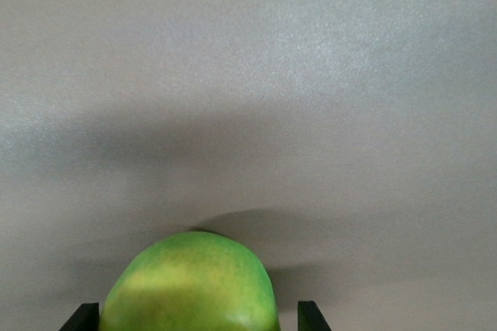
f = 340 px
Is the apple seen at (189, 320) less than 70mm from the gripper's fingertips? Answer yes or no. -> Yes.
